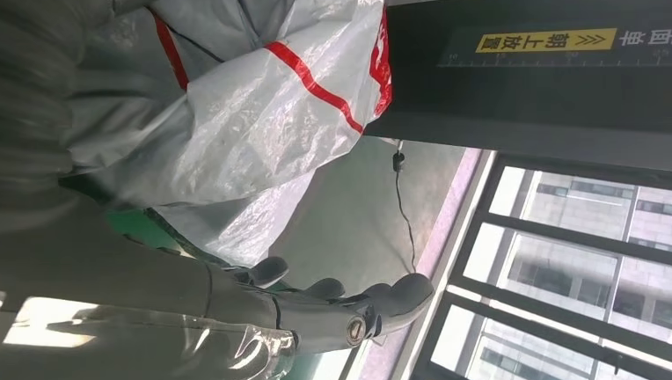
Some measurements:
### Is the gap between the camera and the surface at <608, 10> smaller than 50 cm? Yes or no?
yes

### which is deeper the surface at <375, 127> or the surface at <586, 47>
the surface at <375, 127>

### Work out how far the surface at <564, 79> is from the camera's viewpoint. (in centimeters)
26.9 cm

### Need the farther of the surface at <529, 2> and the surface at <650, 105> from the camera.
the surface at <529, 2>

### Next, the distance between the surface at <375, 127> and the surface at <446, 89>. (in centimeters)
7.1 cm

### Could you work out the distance between the surface at <608, 10> and the surface at <564, 79> (centimeters)?
7.1 cm

### Range to the surface at <446, 89> (centimeters)?
31.0 cm

### If you measured straight from the surface at <529, 2> to the surface at <650, 105> with a ruler, what would you get (centimeters)?
13.8 cm

